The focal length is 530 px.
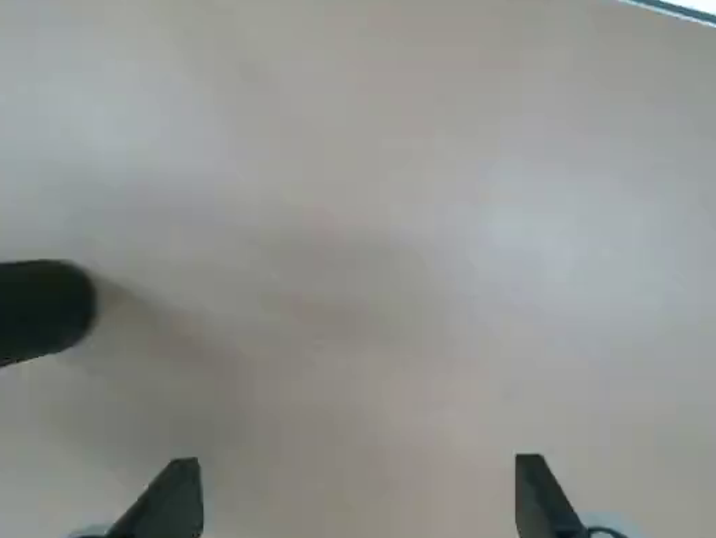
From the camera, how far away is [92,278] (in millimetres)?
549

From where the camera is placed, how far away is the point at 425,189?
0.51 meters

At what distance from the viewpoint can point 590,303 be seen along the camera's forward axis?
1.615 feet

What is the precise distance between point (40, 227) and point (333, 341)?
317mm

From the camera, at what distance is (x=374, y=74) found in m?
0.51

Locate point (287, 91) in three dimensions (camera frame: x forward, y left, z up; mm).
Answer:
(515, 66, 170)

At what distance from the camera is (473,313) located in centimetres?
50.6

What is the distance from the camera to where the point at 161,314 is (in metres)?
0.54

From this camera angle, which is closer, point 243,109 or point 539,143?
point 539,143

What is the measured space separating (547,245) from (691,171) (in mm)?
149

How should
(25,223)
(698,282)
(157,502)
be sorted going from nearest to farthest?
(157,502), (698,282), (25,223)

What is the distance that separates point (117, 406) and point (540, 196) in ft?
1.54

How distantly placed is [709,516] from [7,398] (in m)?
0.71

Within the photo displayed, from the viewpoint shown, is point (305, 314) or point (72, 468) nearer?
point (305, 314)

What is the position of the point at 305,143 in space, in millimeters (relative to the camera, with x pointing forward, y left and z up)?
(516, 49, 120)

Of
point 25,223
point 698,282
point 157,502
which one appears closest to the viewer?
point 157,502

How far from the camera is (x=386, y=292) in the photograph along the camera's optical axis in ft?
1.69

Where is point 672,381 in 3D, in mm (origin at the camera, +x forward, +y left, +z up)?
(487, -301, -108)

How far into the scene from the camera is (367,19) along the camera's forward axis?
50.2cm

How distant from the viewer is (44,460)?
0.57 metres

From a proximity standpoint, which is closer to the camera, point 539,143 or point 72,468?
point 539,143

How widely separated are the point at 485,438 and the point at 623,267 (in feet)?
0.69

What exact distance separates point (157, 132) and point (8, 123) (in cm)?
15.3
